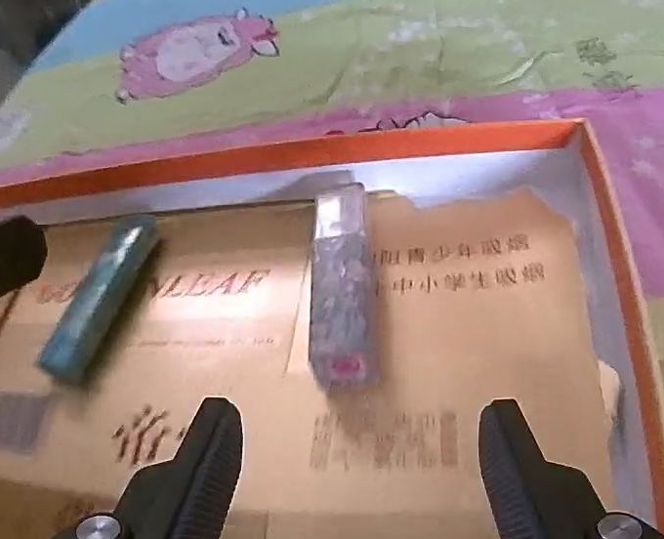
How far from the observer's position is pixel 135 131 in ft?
1.091

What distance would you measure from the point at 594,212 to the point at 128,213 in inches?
7.97

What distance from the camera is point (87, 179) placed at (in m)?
0.261

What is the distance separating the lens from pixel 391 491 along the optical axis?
0.553 feet

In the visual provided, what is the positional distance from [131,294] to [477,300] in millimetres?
142

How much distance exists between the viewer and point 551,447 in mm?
165

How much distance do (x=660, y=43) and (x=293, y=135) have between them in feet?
0.703

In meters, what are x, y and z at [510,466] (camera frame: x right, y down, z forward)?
(0.030, 0.033, 0.095)

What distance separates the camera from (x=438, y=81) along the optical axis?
29.8 centimetres

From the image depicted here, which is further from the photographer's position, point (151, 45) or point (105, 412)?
point (151, 45)

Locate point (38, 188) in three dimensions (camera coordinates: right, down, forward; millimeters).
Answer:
(-144, -39, 269)

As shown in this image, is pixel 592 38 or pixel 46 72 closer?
pixel 592 38

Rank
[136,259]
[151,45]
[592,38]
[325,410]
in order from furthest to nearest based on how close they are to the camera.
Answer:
[151,45]
[592,38]
[136,259]
[325,410]

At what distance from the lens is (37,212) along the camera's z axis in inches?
11.04

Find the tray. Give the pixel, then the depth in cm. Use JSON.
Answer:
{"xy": [616, 263], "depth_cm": 17.8}

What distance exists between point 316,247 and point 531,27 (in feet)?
0.685

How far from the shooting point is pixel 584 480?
8.6 centimetres

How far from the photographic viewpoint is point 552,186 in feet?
0.730

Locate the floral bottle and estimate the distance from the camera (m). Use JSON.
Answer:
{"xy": [343, 297], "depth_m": 0.194}
